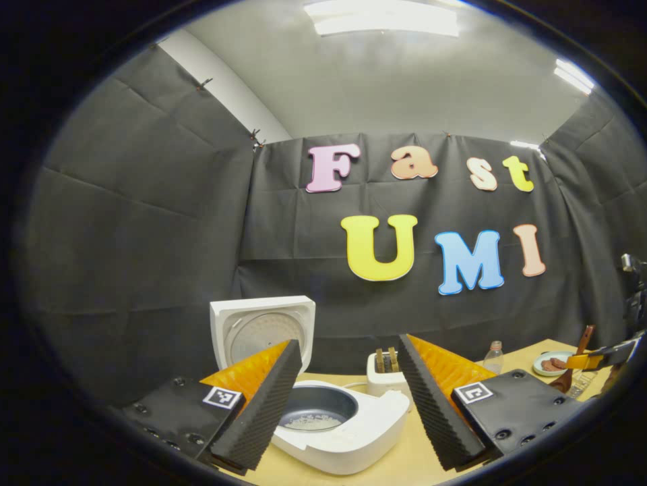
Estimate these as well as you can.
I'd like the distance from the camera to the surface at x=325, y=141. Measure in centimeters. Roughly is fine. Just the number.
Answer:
116
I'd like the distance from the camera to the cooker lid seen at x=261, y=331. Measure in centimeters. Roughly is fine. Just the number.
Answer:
41
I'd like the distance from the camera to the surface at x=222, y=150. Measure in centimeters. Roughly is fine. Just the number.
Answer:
97
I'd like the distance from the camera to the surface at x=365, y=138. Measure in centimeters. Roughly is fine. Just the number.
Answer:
110
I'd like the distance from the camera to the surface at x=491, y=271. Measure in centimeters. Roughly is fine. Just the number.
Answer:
74
